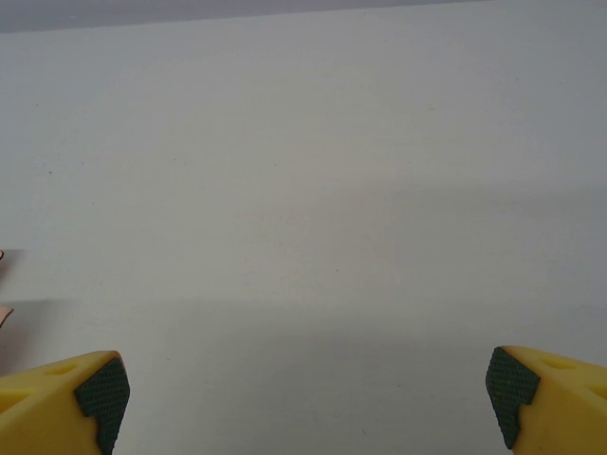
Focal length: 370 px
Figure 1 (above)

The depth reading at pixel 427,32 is 31.3 centimetres.
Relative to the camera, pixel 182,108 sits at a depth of 28.0 centimetres.
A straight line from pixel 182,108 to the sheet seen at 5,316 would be 17.7 centimetres long.
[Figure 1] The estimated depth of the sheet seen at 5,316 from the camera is 16.9 centimetres.
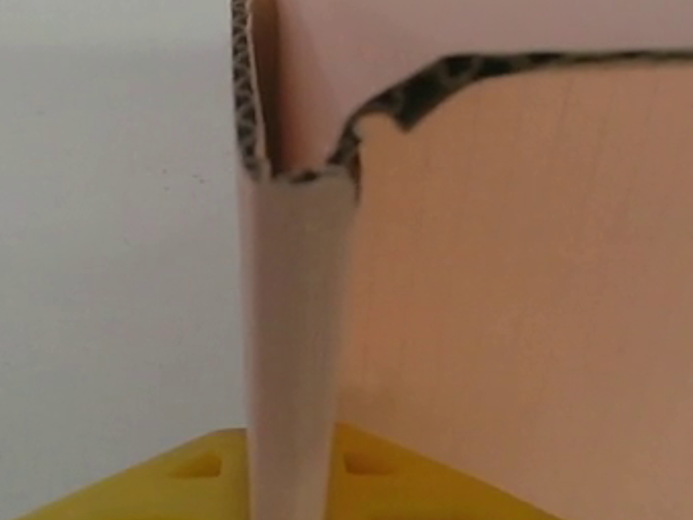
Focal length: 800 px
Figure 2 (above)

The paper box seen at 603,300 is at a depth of 10.8 centimetres.
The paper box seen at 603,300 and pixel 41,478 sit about 15.6 centimetres from each other.
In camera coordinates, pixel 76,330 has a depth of 22.5 centimetres.
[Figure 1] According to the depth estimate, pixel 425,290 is 16.3 centimetres from the camera.
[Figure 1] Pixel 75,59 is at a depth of 36.0 centimetres.
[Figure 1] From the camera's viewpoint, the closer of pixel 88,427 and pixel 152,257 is pixel 88,427.
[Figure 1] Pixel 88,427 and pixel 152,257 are 12.0 centimetres apart.
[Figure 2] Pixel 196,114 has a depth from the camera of 27.0 centimetres.
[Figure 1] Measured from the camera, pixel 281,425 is 13.5 centimetres away.
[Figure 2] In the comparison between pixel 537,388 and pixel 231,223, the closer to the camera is pixel 537,388.
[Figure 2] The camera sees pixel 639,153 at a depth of 9.7 centimetres.
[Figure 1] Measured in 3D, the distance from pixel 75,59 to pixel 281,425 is 39.2 centimetres.
